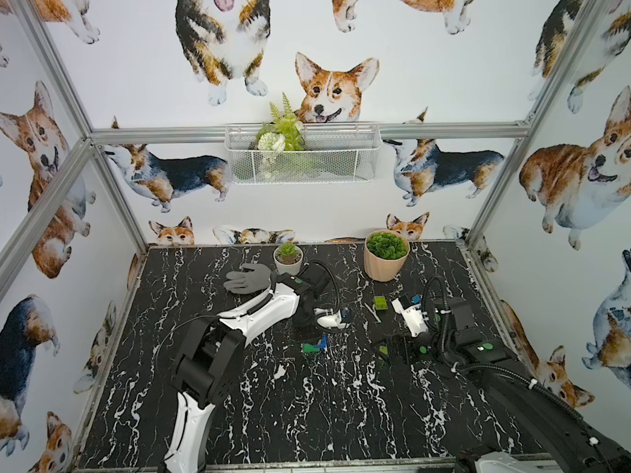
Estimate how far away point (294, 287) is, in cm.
70.0
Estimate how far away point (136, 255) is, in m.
1.248
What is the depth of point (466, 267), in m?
1.180
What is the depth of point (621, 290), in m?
0.725
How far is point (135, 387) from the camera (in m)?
0.915
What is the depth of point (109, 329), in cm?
105.6
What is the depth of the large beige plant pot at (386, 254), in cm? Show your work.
Real size ≈ 16.4 cm
Opposite edges: (386, 229), (386, 280)
Size in the image = 280 - 229 = 51 px
Focal length ≈ 350 px
Depth = focal length * real size / size in the image = 350 * 16.4 / 51 = 112.5 cm
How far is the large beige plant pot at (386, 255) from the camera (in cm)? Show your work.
Real size ≈ 13.6 cm
Opposite edges: (364, 255), (408, 255)
Size in the image = 408 - 364 = 44 px
Depth = focal length * real size / size in the image = 350 * 13.6 / 44 = 108.2 cm
